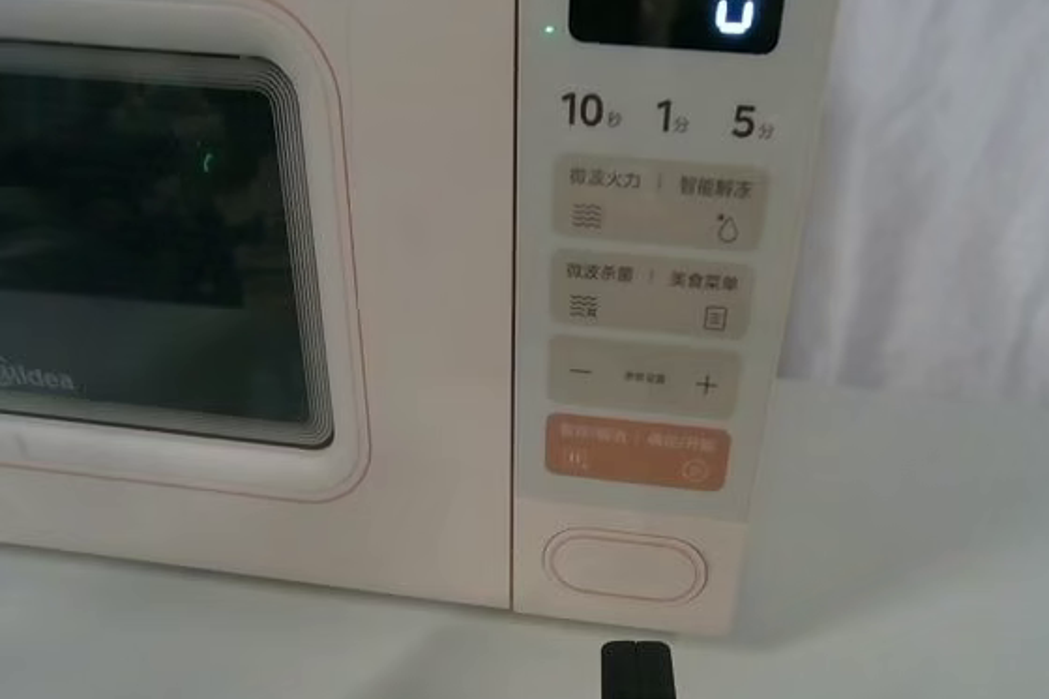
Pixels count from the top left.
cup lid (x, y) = Cup lid not found.
